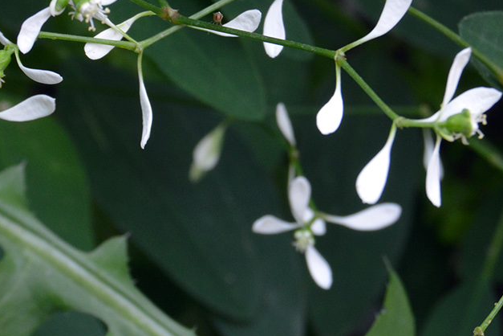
the white four-petaled bloom at x=318, y=225 span across:
2.9 centimetres
depth to the white four-petaled bloom at x=318, y=225:
27.8 centimetres
